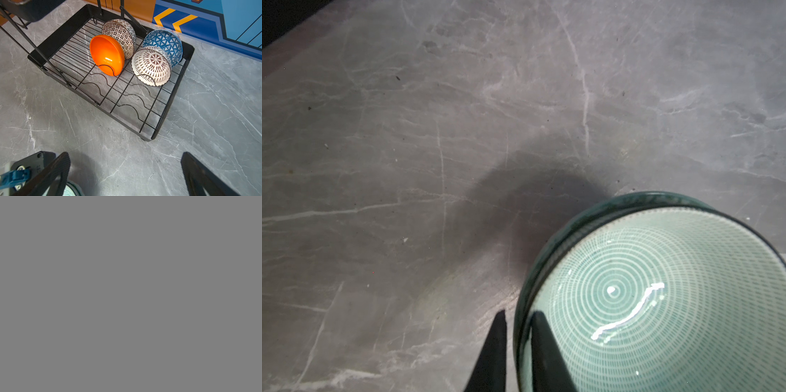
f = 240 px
What's the straight-line gap from fingertip to the pale mint green bowl at (667, 304)?
Answer: 0.084 metres.
